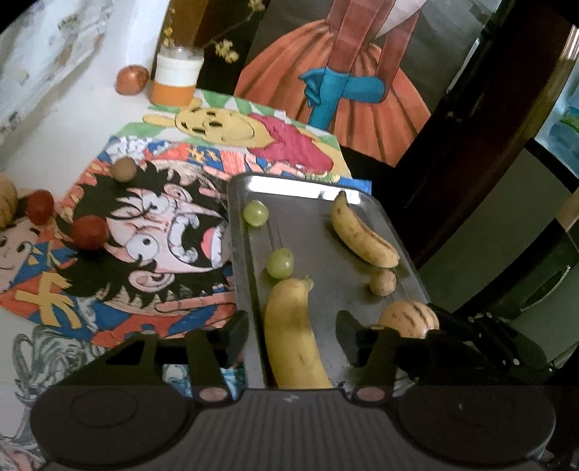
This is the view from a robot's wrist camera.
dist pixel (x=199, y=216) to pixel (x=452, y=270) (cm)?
That's roughly 77.4 cm.
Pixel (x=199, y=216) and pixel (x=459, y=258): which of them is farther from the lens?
The farther one is pixel (x=459, y=258).
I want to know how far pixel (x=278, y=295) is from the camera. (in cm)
Approximately 19.9 cm.
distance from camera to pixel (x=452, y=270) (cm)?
Around 73.9 cm.
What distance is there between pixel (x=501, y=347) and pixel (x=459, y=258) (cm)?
I'd say 65.3 cm.
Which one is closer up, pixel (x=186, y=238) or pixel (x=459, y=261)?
Going with pixel (x=186, y=238).
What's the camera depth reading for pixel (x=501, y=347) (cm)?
16.6 cm.
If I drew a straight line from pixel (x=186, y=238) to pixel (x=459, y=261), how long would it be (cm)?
About 78.5 cm.
